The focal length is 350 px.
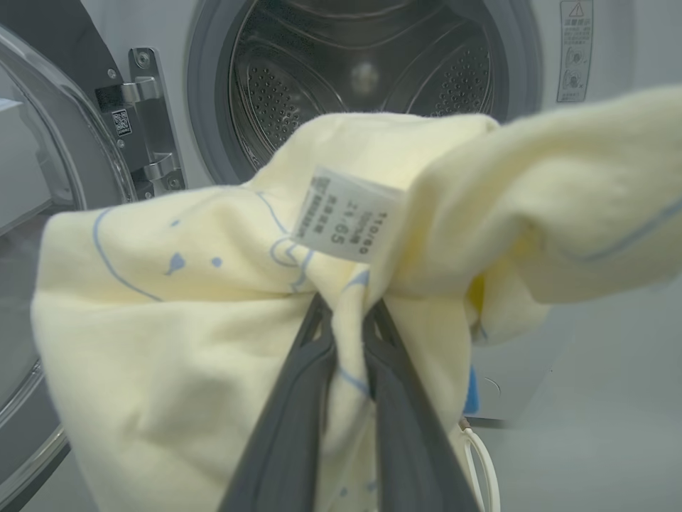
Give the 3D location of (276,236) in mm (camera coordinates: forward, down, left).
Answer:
(100, -6, 18)

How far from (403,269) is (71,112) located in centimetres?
27.7

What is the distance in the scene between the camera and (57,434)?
0.694ft

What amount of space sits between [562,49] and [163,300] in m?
0.340

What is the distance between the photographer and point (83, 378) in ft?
0.326

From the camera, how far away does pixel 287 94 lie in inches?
14.04

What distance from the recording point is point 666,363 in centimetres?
67.9

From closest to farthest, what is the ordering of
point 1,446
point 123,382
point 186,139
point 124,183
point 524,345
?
point 123,382, point 1,446, point 124,183, point 186,139, point 524,345

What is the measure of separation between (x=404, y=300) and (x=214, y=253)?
57 mm

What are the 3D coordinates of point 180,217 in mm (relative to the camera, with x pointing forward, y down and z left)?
(109, -12, 50)

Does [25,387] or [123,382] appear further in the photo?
[25,387]

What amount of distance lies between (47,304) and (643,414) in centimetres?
82.5

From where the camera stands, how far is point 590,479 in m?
0.498

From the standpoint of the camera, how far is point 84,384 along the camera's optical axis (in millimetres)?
99

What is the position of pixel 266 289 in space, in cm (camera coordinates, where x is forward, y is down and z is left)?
(10.2, 1.0, 2.2)

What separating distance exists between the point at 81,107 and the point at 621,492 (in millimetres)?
780

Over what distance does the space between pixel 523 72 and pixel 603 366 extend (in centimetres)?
65.2

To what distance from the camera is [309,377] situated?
70mm

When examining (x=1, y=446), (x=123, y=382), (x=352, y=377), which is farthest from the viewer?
(x=1, y=446)

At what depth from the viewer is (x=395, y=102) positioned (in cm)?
34.9

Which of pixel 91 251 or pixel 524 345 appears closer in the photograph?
pixel 91 251

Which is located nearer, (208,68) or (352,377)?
(352,377)

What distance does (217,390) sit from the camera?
0.091 meters
